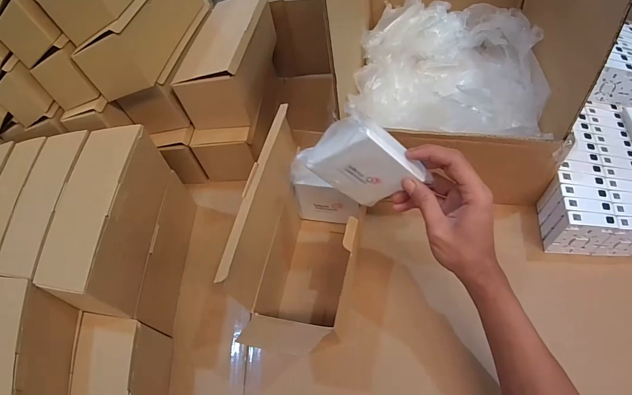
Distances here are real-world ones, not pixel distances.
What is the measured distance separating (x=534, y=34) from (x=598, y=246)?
1.099 feet

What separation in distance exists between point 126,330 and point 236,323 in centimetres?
14.7

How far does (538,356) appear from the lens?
0.28m

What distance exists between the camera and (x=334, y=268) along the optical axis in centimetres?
47.9

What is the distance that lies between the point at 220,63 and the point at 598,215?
53.1 centimetres

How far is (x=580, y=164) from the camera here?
17.00 inches

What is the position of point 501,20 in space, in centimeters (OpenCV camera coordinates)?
(27.2, -27.0, 45.4)

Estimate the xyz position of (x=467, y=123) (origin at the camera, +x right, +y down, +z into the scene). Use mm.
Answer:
(179, -89, 406)

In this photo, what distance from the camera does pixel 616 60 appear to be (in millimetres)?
429

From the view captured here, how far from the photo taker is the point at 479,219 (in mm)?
313

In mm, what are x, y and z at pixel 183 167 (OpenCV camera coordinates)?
(-195, -45, 517)

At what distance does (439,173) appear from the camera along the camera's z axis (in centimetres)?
36.8

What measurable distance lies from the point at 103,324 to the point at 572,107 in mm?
630

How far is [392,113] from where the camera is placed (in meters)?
0.47

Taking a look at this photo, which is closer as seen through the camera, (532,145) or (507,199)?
(532,145)

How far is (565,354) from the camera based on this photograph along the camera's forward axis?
377 mm

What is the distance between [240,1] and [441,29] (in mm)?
318

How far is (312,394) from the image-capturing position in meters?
0.40

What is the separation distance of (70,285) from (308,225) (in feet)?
1.08
